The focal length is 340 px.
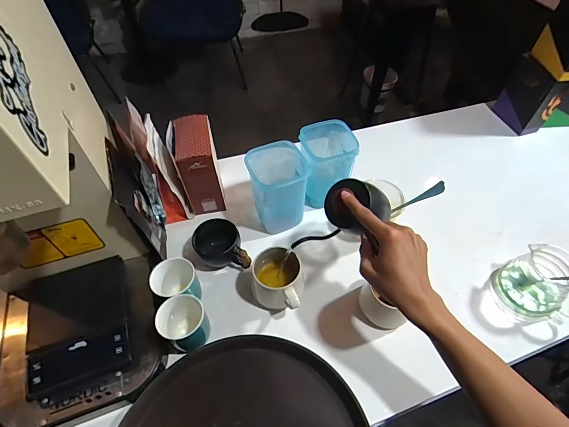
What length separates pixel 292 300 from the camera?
0.517m

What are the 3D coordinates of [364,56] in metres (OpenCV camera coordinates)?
(0.543, -1.057, 2.237)

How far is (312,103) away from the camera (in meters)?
2.364

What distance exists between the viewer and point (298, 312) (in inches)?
22.62

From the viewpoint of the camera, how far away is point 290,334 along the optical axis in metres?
0.545

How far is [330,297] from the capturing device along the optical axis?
0.581m

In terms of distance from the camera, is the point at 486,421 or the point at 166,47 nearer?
the point at 486,421

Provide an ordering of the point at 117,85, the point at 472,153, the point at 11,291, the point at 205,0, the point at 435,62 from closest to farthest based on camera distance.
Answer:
the point at 11,291
the point at 472,153
the point at 435,62
the point at 205,0
the point at 117,85

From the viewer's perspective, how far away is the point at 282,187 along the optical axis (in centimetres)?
58.5

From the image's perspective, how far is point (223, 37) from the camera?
2.165 metres

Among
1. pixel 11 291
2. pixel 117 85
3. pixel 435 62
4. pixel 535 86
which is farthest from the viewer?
pixel 117 85

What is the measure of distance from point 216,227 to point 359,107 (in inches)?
76.99

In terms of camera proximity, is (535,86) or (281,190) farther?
(535,86)

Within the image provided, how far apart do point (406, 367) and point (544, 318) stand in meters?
0.268

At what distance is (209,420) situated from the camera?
0.480 m

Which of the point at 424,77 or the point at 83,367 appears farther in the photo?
the point at 424,77

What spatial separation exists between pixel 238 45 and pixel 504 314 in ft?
7.269

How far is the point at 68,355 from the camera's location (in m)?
0.490

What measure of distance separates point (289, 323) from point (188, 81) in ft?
6.926

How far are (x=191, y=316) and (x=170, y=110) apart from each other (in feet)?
7.000

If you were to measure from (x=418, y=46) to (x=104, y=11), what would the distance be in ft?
6.580

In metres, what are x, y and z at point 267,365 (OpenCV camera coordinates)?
(-0.026, 0.238, 0.530)

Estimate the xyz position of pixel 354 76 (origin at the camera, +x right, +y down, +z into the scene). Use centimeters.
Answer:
(49.4, -95.3, 230.7)
